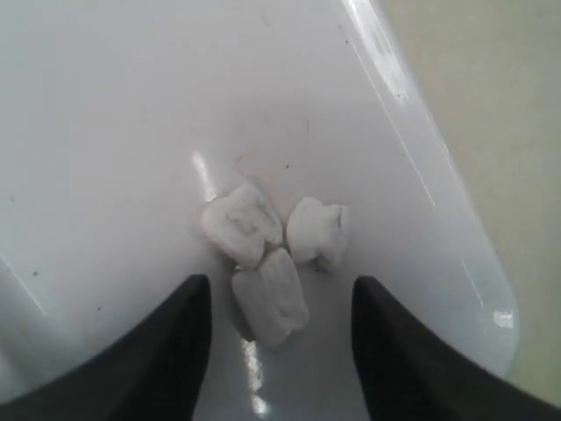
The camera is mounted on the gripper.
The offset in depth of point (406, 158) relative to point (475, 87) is -4 centimetres.
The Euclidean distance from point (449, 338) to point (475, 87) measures 14 centimetres.
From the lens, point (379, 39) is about 21 centimetres away.
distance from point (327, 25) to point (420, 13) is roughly 7 centimetres
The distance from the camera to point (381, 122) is 20 centimetres.
